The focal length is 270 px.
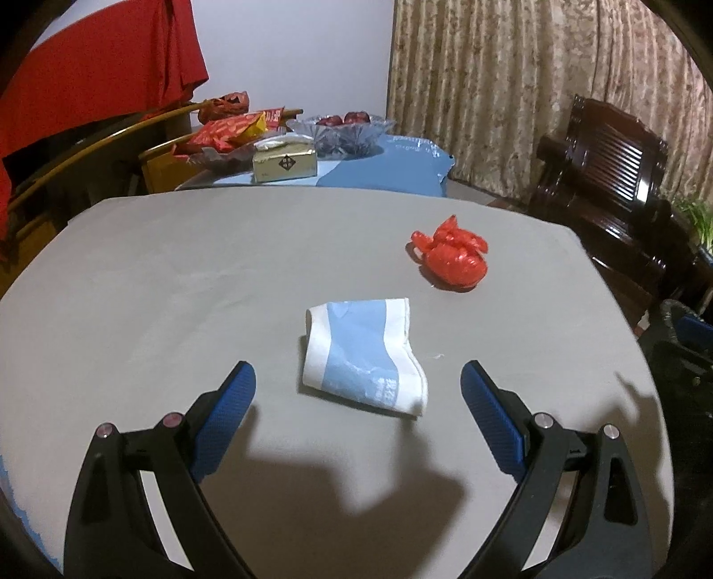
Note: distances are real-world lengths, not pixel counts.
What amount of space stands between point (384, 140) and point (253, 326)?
769 millimetres

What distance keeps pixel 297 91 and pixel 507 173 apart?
1629 millimetres

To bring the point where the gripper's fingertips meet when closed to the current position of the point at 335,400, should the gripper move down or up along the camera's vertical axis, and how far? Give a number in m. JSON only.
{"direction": "down", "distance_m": 0.035}

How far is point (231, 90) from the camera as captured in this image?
1144 mm

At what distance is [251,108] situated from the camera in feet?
4.297

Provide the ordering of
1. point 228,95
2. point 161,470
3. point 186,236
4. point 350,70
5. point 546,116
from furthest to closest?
point 350,70 > point 546,116 > point 228,95 > point 186,236 > point 161,470

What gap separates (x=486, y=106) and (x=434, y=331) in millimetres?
2131

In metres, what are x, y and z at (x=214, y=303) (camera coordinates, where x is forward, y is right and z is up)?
(0.231, -0.137, -0.010)

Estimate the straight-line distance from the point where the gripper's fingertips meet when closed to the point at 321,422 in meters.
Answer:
0.058

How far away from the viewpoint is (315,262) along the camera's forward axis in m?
0.277

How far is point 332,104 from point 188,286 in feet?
6.707

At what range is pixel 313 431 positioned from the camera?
0.496 ft

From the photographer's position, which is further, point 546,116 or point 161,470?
point 546,116

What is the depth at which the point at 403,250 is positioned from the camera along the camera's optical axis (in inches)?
11.66

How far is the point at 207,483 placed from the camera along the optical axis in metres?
0.116

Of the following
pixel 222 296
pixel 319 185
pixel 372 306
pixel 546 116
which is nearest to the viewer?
pixel 372 306

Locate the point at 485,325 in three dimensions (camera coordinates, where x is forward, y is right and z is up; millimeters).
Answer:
(217, 108, -28)

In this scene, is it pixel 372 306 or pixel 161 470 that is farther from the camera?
pixel 372 306

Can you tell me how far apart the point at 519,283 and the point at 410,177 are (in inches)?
13.06

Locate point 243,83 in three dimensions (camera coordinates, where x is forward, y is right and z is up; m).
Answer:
(1.165, -0.694, 1.252)

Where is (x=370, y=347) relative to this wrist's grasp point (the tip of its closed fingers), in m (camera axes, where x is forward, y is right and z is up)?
(0.031, 0.006, 0.002)

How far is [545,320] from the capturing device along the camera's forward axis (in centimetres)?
22.1

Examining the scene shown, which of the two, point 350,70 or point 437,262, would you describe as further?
point 350,70

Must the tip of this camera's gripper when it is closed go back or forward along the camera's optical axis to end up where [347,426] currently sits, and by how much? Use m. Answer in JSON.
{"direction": "forward", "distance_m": 0.025}

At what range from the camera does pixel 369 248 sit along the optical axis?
298 millimetres

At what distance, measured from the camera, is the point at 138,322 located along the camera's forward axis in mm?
207

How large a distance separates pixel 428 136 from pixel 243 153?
6.625 feet
